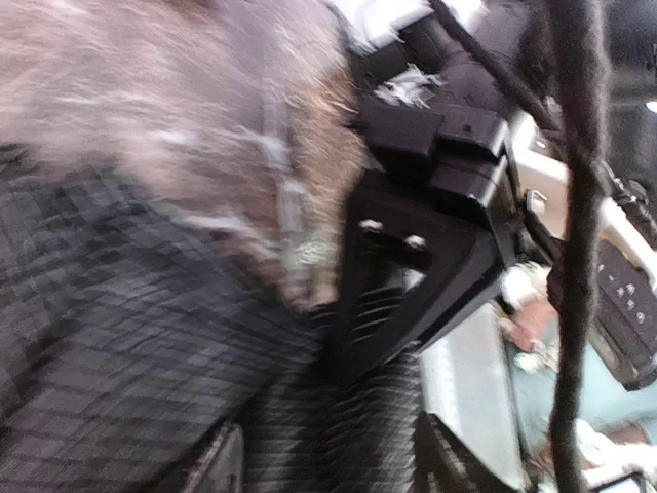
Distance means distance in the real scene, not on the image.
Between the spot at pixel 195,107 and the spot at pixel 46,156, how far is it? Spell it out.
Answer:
Eighty millimetres.
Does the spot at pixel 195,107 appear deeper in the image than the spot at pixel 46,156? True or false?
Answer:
True.
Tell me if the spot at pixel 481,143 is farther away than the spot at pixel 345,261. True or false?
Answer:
False.
